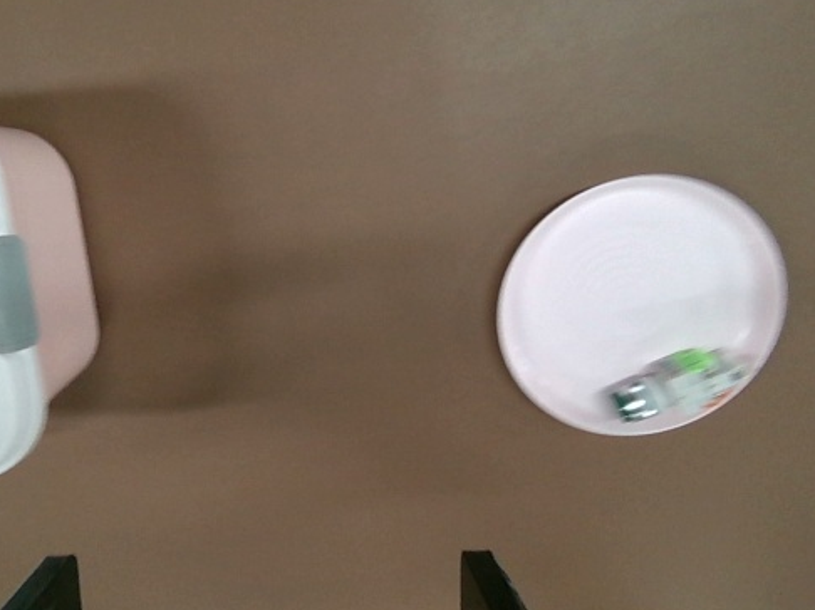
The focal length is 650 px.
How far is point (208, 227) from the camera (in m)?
0.49
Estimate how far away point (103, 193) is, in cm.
49.6
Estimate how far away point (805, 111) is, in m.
0.41
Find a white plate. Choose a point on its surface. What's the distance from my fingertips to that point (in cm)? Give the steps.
Where the fingertips would meet: pixel (271, 565), depth ≈ 16.4 cm
White plate: pixel (651, 267), depth ≈ 44.8 cm
Forward = object depth - fingertip depth = 44.8 - 16.4 = 28.4 cm
Right of the fingertips ≈ 24.5 cm
Down from the fingertips ≈ -10.3 cm
Distance = √(forward² + right² + down²) = √(28.4² + 24.5² + (-10.3)²) = 38.9 cm
